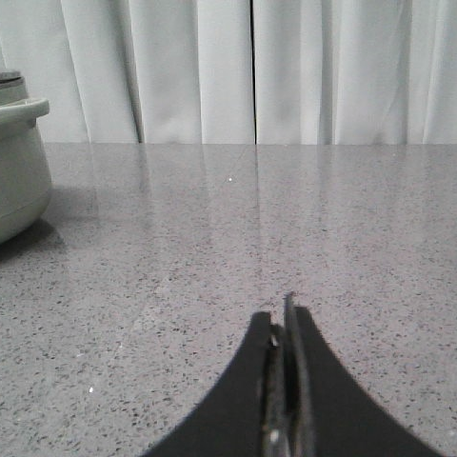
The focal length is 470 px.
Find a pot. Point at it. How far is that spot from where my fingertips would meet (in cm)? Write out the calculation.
Where the fingertips would meet: pixel (285, 346), depth ≈ 11.7 cm
Pot: pixel (0, 162), depth ≈ 36.8 cm
Ahead = object depth − fingertip depth = 36.8 − 11.7 = 25.1 cm
Right of the fingertips ≈ -21.5 cm
Down from the fingertips ≈ -7.5 cm
Total distance = √(ahead² + right² + down²) = √(25.1² + (-21.5)² + (-7.5)²) = 33.9 cm
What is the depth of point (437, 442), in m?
0.21
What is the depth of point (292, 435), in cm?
9.4
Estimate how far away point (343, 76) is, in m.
0.71
